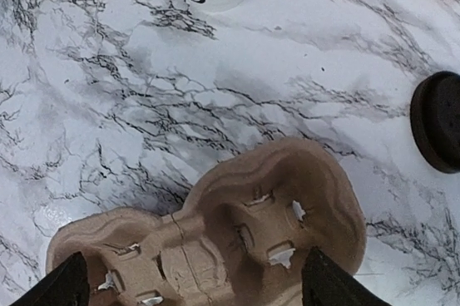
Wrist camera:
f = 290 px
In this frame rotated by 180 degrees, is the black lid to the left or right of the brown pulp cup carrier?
Left.
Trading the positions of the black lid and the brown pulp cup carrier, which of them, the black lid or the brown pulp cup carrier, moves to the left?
The black lid.
